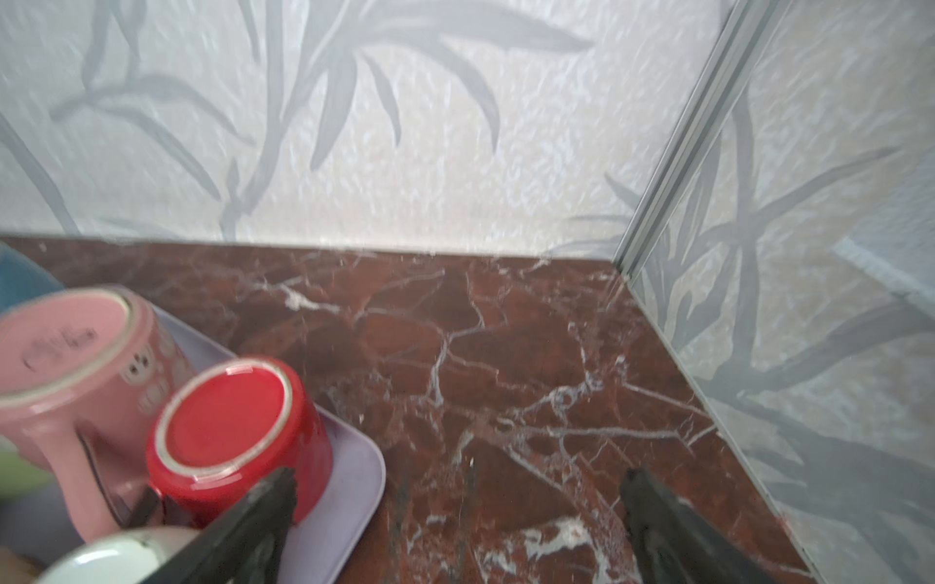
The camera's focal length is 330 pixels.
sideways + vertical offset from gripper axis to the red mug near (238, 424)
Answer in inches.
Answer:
Left: 4.9in, then down: 2.5in.
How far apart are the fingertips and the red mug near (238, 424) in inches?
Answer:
About 6.3in.
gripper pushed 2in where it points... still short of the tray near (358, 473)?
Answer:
Yes.
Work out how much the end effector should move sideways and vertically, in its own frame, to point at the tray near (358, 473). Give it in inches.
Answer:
Left: 2.9in, then down: 5.7in.
